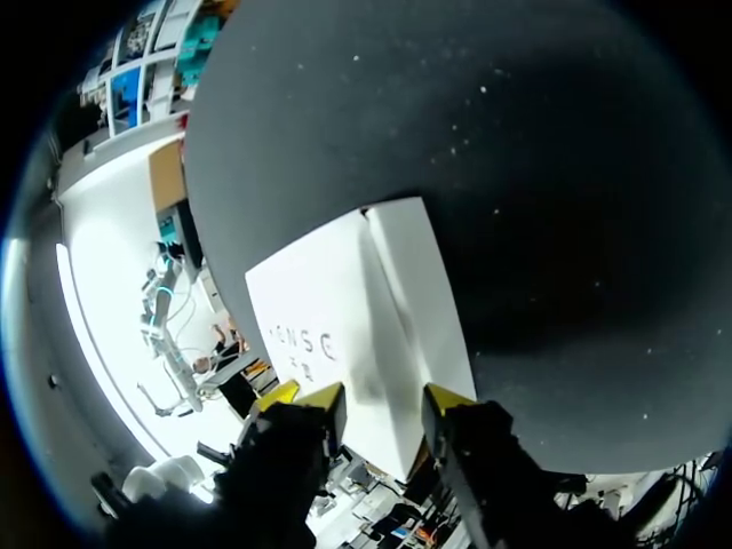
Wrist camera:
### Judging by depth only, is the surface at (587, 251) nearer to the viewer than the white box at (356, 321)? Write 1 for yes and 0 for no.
1

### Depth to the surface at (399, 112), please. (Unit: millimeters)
Around 97 mm

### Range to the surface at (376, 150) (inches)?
Around 4.6 in

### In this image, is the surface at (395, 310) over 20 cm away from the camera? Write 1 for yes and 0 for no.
0

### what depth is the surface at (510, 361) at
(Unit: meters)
Around 0.122 m

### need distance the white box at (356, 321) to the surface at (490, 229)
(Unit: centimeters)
Around 7.7 cm

